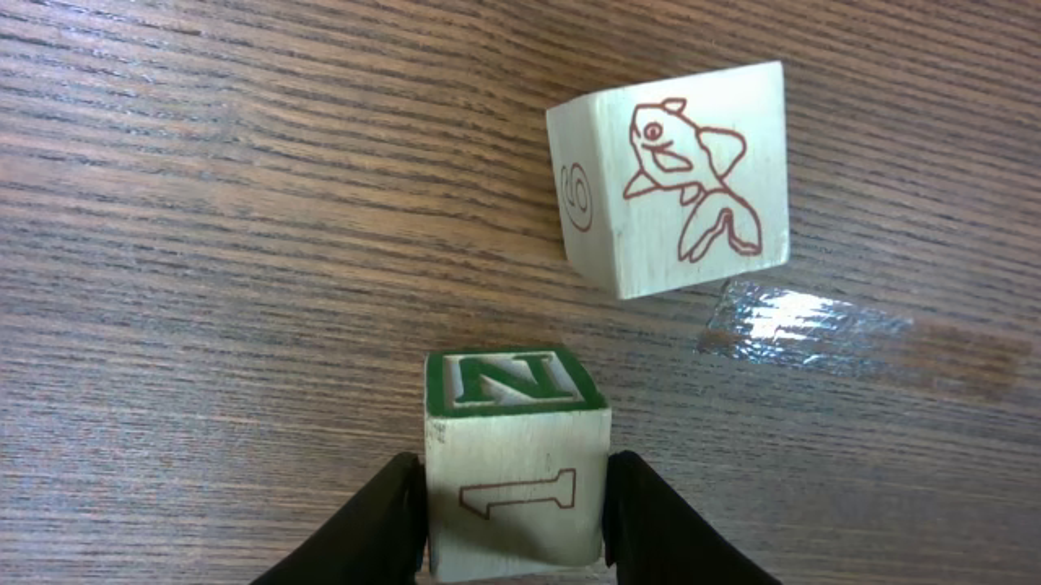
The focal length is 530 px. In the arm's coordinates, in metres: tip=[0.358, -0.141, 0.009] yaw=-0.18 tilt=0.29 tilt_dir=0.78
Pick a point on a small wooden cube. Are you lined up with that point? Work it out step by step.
Small wooden cube: at (667, 147)
Where the gripper would land: (516, 480)
Gap right in the picture ≈ 0.020 m
Gap up in the picture ≈ 0.058 m
Picture right, in the arm's axes = (cos(yaw), sin(yaw)) = (cos(-0.18), sin(-0.18)) = (0.984, -0.179)
Picture up, in the arm's axes = (-sin(yaw), cos(yaw)) = (0.179, 0.984)
Move = gap right × picture right + gap up × picture up = 0.020 × (0.984, -0.179) + 0.058 × (0.179, 0.984) = (0.030, 0.053) m
Goal = tip + move = (0.358, -0.141) + (0.030, 0.053) = (0.388, -0.088) m
Distance to move = √(0.030² + 0.053²) = 0.061 m
Lined up (within 0.02 m)? 0.061 ≥ 0.02, so no
